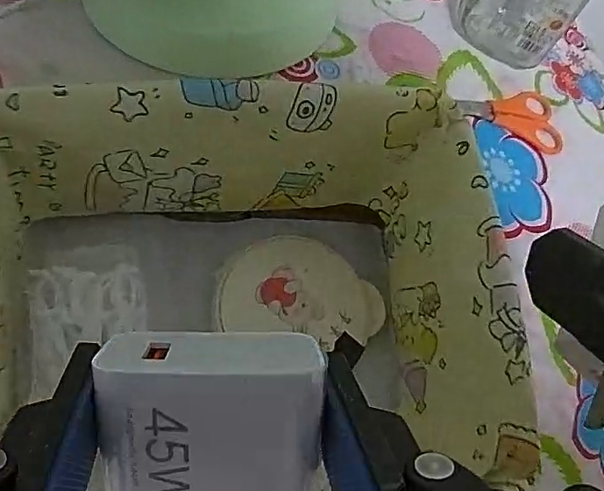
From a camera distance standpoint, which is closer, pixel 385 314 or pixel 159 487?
pixel 159 487

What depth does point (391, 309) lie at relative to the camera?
260 mm

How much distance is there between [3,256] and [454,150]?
0.603 ft

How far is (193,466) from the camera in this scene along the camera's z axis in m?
0.097

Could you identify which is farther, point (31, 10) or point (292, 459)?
point (31, 10)

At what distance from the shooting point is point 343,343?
0.245 meters

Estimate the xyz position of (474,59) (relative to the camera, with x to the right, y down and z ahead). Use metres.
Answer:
(0.134, -0.136, 0.375)

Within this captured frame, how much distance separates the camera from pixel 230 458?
98 mm

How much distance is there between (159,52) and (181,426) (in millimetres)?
258

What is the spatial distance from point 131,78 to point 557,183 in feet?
0.954

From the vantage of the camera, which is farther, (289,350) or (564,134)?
(564,134)

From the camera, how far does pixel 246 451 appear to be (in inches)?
3.87

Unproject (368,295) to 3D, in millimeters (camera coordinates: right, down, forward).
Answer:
(32, 24, 258)

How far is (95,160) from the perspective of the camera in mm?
191

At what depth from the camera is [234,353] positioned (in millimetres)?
105

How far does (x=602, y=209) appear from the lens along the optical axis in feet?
0.440

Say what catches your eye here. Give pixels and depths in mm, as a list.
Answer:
- green patterned fabric box [227,144]: 203 mm

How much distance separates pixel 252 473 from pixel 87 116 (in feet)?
0.443
